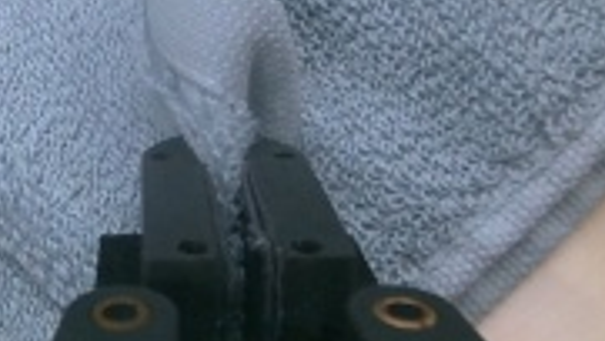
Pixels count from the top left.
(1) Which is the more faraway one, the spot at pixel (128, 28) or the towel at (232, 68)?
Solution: the spot at pixel (128, 28)
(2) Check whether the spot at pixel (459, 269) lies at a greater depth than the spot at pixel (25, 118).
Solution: no
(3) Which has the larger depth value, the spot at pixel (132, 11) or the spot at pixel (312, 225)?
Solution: the spot at pixel (132, 11)
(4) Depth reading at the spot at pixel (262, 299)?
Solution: roughly 8.4 cm
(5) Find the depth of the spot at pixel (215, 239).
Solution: roughly 8.1 cm
